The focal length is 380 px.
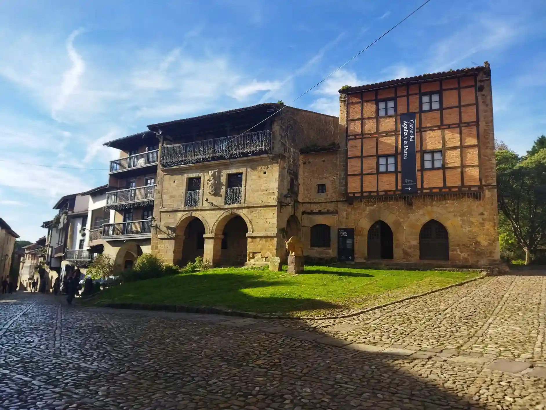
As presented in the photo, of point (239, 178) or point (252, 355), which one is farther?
point (239, 178)

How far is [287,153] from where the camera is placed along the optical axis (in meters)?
23.1

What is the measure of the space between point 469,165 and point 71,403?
2092 centimetres

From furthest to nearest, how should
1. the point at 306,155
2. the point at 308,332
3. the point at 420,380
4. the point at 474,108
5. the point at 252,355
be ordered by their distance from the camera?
the point at 306,155, the point at 474,108, the point at 308,332, the point at 252,355, the point at 420,380

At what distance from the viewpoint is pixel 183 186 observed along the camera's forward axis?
81.7 feet

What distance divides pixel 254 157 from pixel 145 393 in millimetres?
18686

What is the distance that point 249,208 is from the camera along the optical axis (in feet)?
72.8

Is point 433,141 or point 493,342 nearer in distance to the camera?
point 493,342

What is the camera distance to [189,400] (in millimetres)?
4234

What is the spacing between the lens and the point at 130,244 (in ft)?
89.1

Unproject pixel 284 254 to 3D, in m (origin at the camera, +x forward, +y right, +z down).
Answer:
(21.91, 0.67, 2.83)

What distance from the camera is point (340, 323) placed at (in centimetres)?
873

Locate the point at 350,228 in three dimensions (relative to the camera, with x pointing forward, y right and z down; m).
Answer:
(22.75, 4.62, 1.42)

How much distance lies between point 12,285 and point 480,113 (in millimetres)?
37948

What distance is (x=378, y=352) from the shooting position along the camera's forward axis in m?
6.29

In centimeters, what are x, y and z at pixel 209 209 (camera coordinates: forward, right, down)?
(2345, -389, 27)

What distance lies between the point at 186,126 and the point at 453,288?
742 inches

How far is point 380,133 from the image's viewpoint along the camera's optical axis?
22641 millimetres

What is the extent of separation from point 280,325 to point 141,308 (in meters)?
6.69

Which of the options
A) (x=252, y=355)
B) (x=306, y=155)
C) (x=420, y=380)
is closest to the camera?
(x=420, y=380)

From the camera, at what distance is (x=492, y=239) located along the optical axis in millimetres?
19578

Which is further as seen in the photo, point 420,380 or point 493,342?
point 493,342

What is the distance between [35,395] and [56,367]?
1266 millimetres
